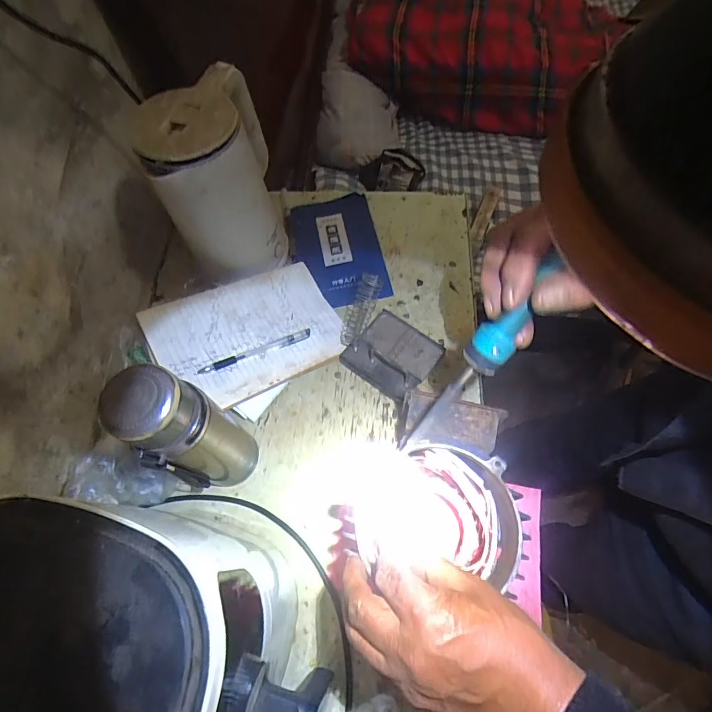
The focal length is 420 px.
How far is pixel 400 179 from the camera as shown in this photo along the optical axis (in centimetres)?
105.7

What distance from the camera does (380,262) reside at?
65.6cm

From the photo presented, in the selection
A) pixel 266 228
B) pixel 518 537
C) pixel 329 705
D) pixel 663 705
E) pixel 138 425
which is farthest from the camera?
pixel 663 705

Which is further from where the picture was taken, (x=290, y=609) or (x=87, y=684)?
(x=290, y=609)

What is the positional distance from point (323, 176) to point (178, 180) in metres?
0.67

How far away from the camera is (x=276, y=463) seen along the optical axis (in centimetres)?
53.8

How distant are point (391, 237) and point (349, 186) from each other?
0.48m

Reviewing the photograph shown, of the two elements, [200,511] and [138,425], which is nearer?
[138,425]

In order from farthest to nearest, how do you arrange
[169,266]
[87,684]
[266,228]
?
[169,266], [266,228], [87,684]

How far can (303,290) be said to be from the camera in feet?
2.05

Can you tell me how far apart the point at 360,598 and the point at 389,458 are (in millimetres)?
238

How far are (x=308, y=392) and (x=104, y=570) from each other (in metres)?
0.35

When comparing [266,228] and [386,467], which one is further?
[266,228]

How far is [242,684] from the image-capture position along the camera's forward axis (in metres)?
0.26

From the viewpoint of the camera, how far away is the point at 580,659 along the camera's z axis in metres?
1.04

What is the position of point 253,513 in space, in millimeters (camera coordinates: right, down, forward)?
(-126, 194, 514)

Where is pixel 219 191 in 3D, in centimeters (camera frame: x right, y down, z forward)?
(-17.7, -21.4, 54.3)

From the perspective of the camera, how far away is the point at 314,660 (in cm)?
44.8

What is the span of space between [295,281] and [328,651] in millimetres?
469

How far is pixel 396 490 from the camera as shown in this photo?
52.0 centimetres

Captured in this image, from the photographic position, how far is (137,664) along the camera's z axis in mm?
230

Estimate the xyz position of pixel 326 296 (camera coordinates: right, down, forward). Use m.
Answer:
(-0.045, -0.090, 0.632)

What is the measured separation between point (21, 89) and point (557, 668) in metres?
0.66
